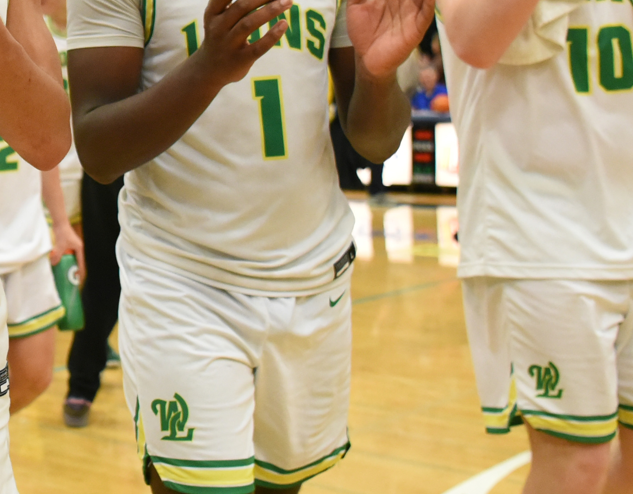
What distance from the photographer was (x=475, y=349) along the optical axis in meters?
3.28

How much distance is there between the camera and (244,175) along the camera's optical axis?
2687 millimetres

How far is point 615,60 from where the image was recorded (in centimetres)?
310

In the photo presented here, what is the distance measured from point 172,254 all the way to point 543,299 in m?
0.92

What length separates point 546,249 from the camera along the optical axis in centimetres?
306

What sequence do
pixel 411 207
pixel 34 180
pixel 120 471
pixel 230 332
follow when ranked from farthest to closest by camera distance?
pixel 411 207
pixel 120 471
pixel 34 180
pixel 230 332

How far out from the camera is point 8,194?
446 cm

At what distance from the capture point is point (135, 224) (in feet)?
9.04

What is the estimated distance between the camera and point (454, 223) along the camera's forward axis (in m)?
13.4

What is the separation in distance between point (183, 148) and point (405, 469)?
296 centimetres

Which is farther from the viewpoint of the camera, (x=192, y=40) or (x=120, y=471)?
(x=120, y=471)

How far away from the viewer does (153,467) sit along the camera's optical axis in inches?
102

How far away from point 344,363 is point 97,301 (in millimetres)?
3502

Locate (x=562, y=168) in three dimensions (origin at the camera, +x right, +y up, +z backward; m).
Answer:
(0.57, 0.18, -3.07)

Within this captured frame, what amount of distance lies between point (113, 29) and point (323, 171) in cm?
56

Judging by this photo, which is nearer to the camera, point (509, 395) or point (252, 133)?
point (252, 133)

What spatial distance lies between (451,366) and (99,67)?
16.0 ft

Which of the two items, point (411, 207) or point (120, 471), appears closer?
point (120, 471)

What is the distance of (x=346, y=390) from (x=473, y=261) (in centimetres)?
53

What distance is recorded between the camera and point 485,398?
128 inches

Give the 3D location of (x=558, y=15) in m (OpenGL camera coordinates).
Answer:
(0.55, 0.53, -2.98)

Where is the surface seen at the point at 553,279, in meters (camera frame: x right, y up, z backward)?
(0.54, -0.07, -3.05)

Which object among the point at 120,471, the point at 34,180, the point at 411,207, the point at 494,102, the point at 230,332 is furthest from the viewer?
the point at 411,207
